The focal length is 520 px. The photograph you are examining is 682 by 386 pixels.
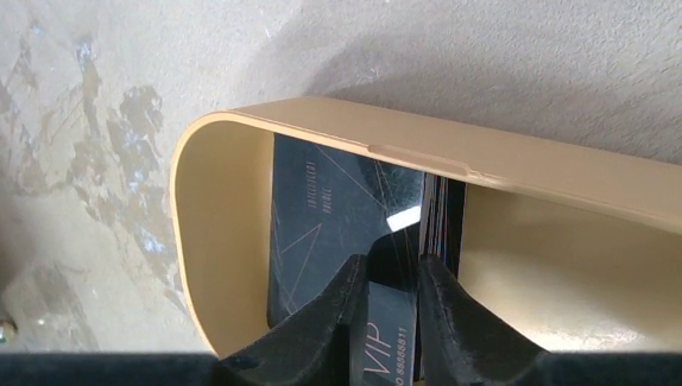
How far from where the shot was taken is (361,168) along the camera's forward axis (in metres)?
0.14

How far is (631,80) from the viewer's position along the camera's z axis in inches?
4.53

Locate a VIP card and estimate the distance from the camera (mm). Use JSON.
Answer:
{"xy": [390, 352], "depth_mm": 151}

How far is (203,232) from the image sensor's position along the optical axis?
0.18m

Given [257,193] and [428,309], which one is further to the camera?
[257,193]

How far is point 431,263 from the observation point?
130mm

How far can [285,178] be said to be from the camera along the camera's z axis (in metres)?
0.16

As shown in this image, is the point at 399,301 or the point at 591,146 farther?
the point at 399,301

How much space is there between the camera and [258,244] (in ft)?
0.65

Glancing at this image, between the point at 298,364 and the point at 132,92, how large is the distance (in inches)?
8.62

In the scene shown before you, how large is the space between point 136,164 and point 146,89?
4.5cm

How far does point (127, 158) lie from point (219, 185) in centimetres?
12.2

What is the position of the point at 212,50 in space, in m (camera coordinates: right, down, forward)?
(-0.050, -0.056, 0.211)

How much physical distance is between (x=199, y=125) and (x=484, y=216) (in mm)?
87

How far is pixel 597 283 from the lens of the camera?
0.13m

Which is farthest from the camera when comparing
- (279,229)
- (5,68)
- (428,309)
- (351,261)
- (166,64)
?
(5,68)

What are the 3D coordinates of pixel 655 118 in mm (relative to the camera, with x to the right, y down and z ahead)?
(74, -18, 114)

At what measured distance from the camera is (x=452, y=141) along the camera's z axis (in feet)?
0.39
